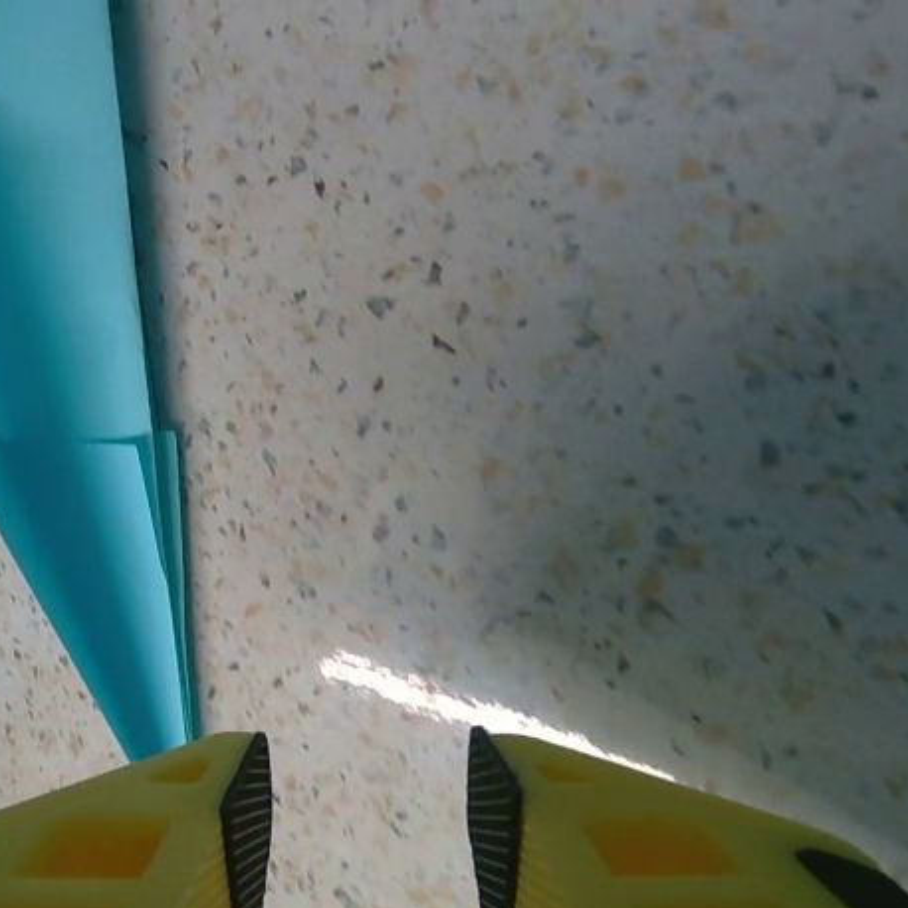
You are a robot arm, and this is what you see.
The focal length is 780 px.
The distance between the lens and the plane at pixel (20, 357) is 16 centimetres.
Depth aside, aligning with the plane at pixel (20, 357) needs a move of 7 centimetres left and 3 centimetres up.
